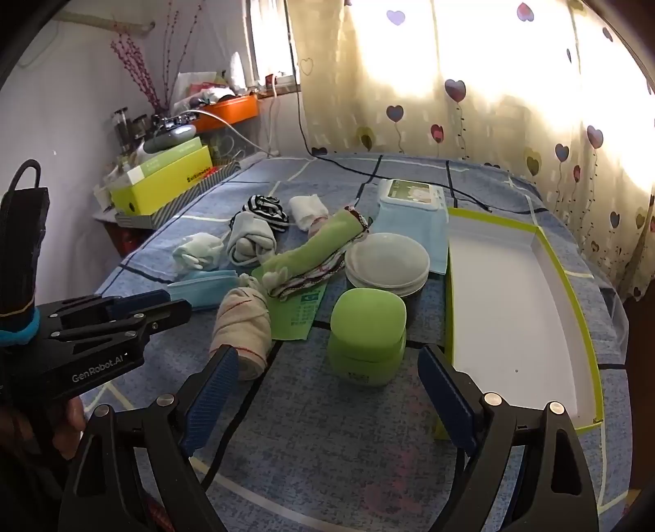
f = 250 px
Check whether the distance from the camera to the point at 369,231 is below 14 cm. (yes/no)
No.

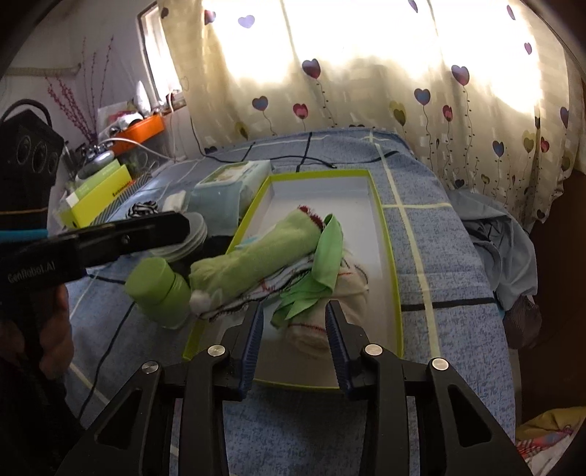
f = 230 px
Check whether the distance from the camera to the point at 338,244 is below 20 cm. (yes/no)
Yes.

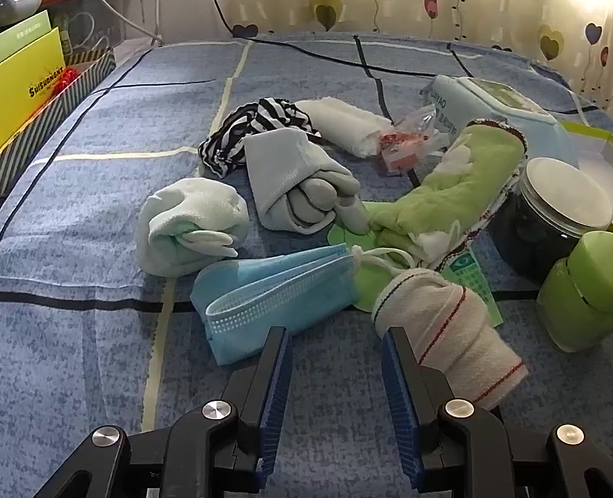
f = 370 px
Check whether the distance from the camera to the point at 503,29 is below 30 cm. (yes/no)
No.

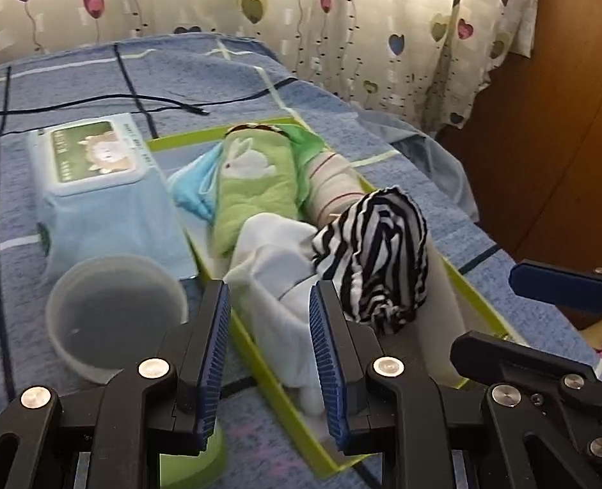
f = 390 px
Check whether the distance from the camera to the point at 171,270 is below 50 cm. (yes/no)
Yes.

